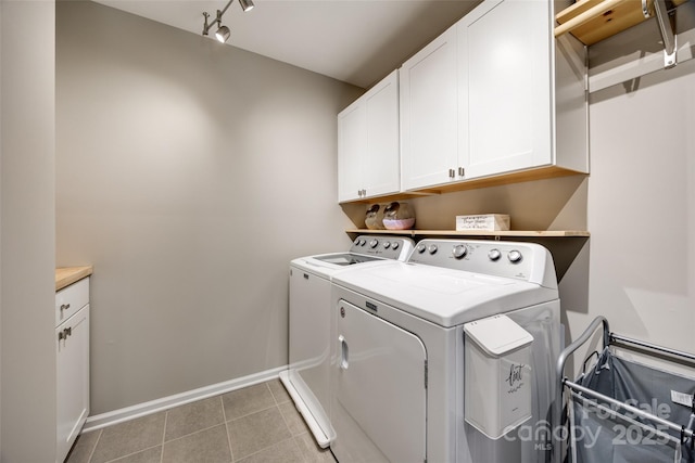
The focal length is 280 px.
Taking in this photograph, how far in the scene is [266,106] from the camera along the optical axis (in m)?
2.27

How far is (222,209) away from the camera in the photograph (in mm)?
2094

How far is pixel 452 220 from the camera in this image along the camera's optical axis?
1.95 metres

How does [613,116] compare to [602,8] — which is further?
[613,116]

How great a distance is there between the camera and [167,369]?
1.92 metres

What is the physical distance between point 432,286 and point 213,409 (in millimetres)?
1775

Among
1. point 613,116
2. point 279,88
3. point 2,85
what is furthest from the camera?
point 279,88

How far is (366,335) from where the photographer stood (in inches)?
46.7

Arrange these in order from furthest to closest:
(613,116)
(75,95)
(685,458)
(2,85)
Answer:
(75,95) > (613,116) > (2,85) > (685,458)

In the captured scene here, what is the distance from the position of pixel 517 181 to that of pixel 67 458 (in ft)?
9.33

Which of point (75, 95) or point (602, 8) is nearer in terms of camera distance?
point (602, 8)

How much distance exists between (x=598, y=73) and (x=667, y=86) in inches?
10.1

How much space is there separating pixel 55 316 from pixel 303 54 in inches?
87.6

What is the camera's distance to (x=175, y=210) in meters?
1.94

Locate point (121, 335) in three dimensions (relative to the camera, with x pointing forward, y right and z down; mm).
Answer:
(1795, -1447, 666)

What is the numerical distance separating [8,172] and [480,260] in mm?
1886

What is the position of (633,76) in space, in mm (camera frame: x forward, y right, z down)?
(1155, 1177, -639)

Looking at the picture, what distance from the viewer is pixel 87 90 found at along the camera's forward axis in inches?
66.6

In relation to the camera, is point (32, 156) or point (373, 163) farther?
point (373, 163)

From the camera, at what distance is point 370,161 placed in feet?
7.05

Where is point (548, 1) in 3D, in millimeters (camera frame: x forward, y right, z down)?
(1095, 785, -897)

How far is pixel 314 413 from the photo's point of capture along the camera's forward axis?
5.76 feet

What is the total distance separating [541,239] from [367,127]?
1.40 meters
